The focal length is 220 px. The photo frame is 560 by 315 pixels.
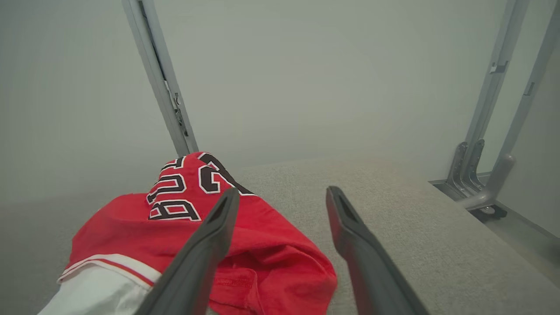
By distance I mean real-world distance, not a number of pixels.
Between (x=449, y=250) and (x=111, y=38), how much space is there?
86.7 cm

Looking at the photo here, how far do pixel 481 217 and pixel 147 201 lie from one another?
99.7cm

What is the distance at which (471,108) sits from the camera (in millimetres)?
731

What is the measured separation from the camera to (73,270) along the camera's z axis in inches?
9.27

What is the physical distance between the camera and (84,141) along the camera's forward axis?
2.289 feet

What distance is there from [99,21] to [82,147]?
1.322 feet

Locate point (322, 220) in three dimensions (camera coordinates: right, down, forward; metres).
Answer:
(0.059, 0.065, 0.304)

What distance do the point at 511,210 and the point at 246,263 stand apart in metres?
0.910

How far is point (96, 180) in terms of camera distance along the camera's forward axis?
77.5 cm

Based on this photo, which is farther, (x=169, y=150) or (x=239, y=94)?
(x=169, y=150)

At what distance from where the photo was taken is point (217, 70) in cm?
63.6

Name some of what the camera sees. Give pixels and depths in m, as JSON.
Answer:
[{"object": "garment", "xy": [131, 223], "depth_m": 0.238}]

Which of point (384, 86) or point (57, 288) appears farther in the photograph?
point (384, 86)

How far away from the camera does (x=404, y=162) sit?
82.2 centimetres

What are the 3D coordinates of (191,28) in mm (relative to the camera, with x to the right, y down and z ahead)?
(-243, -399, 580)

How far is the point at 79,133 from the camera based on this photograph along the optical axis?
684 mm

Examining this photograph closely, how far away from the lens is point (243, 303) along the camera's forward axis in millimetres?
196

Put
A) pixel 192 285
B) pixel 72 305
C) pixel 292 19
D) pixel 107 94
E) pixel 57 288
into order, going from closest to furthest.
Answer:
pixel 192 285 < pixel 72 305 < pixel 57 288 < pixel 292 19 < pixel 107 94
